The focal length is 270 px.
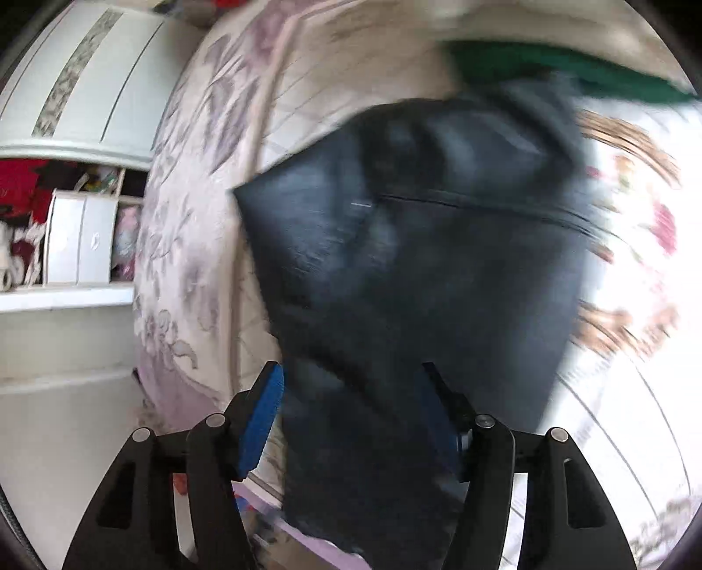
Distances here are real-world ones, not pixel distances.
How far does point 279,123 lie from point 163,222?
1.114 ft

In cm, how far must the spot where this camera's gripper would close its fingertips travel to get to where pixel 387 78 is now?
24.7

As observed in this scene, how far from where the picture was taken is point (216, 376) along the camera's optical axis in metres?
0.348

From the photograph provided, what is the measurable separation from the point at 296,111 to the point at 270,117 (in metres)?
0.045

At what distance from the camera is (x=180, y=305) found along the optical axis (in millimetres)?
393

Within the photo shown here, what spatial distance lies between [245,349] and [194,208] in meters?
0.238

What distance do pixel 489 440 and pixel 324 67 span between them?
1.136ft

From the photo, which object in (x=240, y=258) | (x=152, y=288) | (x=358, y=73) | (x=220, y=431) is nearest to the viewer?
(x=220, y=431)

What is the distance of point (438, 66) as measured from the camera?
16.9 centimetres

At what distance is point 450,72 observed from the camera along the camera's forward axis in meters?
0.165

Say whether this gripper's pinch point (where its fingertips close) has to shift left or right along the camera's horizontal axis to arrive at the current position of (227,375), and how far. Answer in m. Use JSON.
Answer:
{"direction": "left", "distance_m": 0.173}

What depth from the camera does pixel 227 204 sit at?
0.311 metres

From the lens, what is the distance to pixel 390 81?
0.193 metres

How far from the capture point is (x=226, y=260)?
1.037 ft

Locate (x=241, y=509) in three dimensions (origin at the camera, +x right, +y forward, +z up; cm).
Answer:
(-21.7, 37.0, -41.7)

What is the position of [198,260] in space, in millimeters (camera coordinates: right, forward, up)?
(-229, 354, 48)

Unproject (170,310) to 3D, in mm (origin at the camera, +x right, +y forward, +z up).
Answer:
(-338, 421, -32)

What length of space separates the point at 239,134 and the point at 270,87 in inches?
3.04

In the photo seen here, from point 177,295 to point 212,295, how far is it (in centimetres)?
12.4

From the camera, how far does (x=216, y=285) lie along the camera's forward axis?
33.1 cm

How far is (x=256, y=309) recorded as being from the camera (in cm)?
29.1

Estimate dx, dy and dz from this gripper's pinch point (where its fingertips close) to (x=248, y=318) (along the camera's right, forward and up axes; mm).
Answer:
(-122, 170, 8)

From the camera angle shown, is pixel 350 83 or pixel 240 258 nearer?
pixel 350 83

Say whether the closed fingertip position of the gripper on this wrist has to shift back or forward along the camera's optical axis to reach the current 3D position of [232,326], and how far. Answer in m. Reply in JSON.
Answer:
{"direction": "forward", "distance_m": 0.189}

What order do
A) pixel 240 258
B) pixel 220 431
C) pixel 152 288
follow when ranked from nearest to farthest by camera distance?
1. pixel 220 431
2. pixel 240 258
3. pixel 152 288

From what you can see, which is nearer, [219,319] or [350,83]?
[350,83]

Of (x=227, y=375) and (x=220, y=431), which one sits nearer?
(x=220, y=431)
